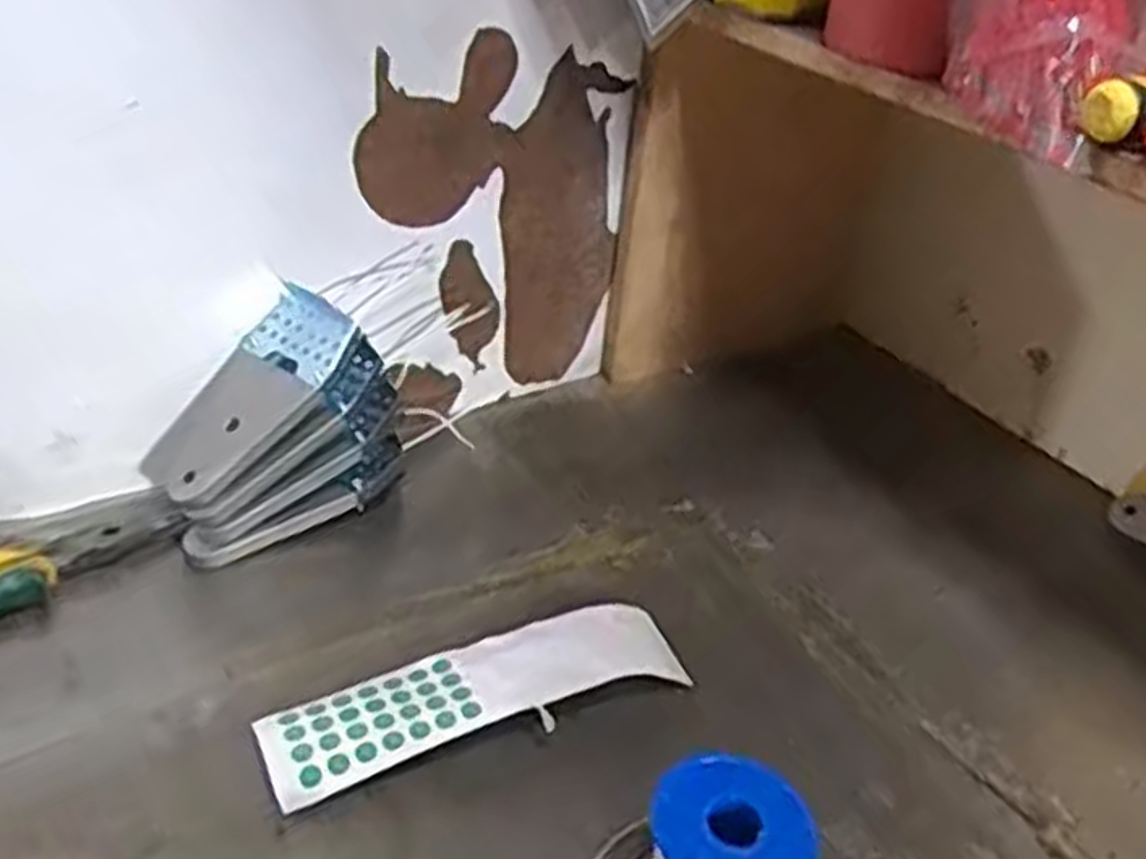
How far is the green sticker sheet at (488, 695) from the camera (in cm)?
54.5
